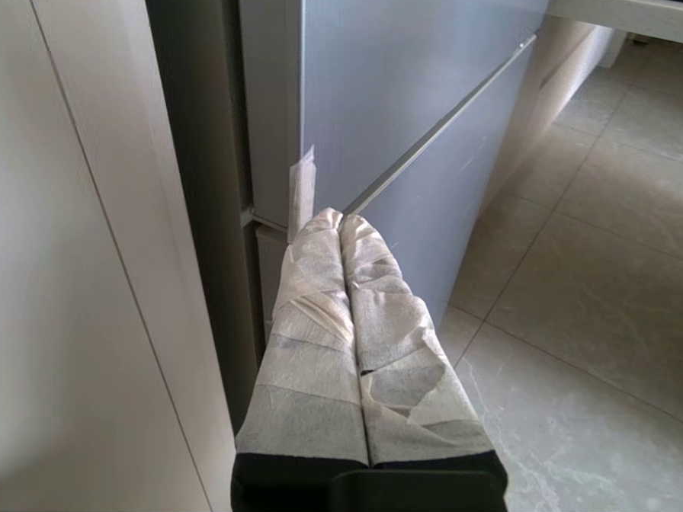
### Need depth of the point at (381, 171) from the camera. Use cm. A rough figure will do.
47

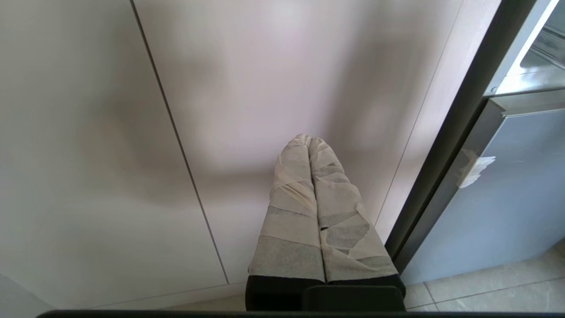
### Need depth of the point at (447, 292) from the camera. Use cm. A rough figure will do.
107

